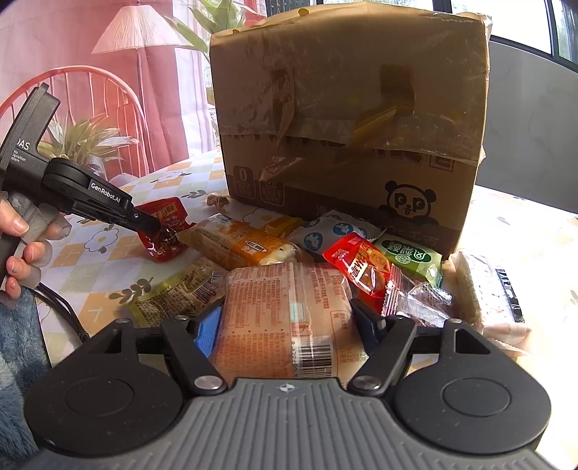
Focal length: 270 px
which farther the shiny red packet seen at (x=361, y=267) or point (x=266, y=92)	point (x=266, y=92)
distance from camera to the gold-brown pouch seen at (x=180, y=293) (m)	0.208
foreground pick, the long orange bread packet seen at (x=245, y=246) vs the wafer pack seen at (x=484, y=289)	wafer pack
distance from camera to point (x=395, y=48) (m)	0.154
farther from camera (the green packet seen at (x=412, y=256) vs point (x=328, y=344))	green packet seen at (x=412, y=256)
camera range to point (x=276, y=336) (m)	0.106
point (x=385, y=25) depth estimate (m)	0.146
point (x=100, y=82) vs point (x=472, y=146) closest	point (x=472, y=146)
